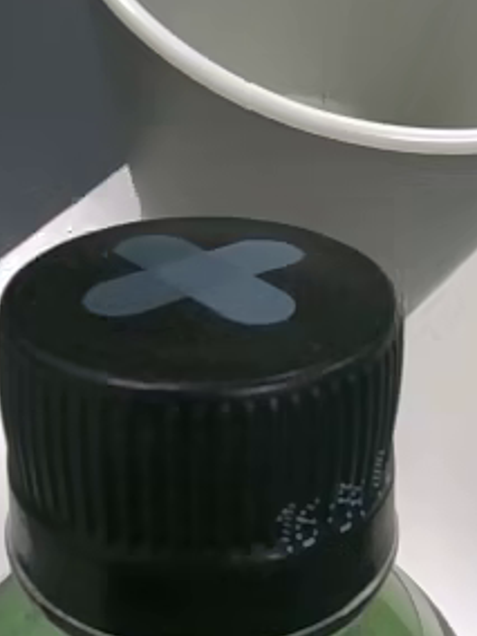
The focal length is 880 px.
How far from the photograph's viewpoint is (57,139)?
480mm

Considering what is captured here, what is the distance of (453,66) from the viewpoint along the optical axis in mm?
444

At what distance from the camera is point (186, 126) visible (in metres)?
0.263

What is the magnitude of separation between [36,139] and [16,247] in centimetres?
6.1

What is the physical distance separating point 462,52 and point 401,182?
214 millimetres

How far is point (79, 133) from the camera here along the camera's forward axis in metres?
0.483

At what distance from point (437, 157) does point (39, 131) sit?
0.981 feet

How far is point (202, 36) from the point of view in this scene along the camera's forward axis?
44.4 cm

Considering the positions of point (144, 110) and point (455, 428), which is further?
point (455, 428)

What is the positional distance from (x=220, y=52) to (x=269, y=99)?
0.251 m

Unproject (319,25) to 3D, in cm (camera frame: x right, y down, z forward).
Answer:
(4.1, -14.8, 46.8)

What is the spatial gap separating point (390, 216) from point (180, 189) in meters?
0.076

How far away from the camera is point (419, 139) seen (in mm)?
225

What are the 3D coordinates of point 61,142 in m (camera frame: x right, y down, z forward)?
(-0.095, -0.093, 0.480)

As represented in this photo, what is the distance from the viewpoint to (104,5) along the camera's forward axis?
0.785 feet

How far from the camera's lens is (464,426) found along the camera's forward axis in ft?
1.438

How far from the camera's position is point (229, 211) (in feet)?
0.988

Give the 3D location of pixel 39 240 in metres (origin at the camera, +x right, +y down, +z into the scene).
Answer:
(-0.104, -0.039, 0.462)

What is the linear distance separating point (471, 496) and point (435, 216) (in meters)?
0.198
